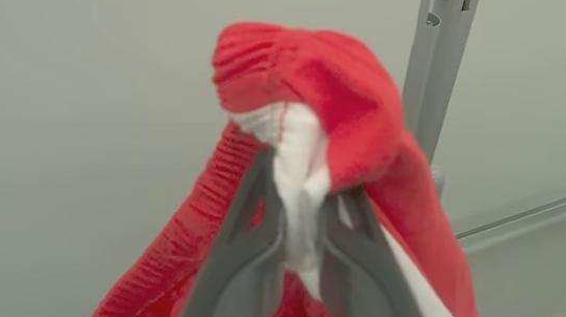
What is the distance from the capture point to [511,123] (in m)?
0.57

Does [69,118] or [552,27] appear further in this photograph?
[552,27]

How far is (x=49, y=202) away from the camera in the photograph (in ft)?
1.31

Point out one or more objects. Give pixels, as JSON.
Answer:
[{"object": "garment", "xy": [335, 80]}]

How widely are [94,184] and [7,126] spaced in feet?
0.27

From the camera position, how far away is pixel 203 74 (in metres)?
0.38

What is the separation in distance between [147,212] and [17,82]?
16.3 cm

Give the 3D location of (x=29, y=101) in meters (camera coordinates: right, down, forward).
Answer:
(-0.169, -0.039, 0.339)

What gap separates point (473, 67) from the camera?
1.607 feet

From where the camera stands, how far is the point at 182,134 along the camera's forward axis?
0.41 meters

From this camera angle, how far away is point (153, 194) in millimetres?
435

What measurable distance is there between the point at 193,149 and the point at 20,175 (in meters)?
0.13

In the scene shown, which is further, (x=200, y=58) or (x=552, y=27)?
(x=552, y=27)

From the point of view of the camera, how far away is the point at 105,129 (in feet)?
1.23

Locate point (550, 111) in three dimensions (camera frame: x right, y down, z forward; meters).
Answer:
(0.311, -0.055, 0.586)

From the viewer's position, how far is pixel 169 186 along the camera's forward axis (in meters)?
0.44

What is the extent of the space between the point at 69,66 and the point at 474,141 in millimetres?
430
